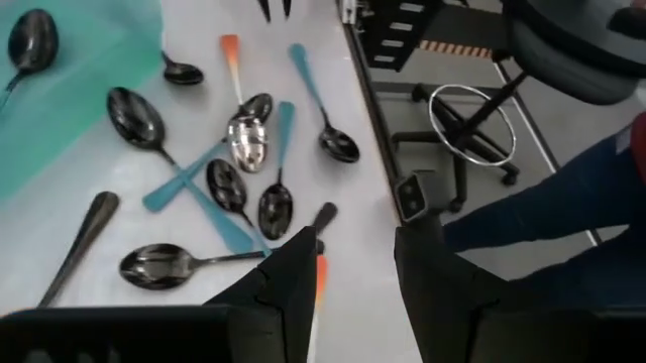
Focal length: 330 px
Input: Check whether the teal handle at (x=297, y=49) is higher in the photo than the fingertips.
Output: yep
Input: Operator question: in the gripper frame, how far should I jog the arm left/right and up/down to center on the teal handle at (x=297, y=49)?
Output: 2.0 inches to the left and 3.0 inches up
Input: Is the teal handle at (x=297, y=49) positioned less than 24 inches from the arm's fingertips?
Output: yep
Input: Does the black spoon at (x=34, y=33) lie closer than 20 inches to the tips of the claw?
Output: yep
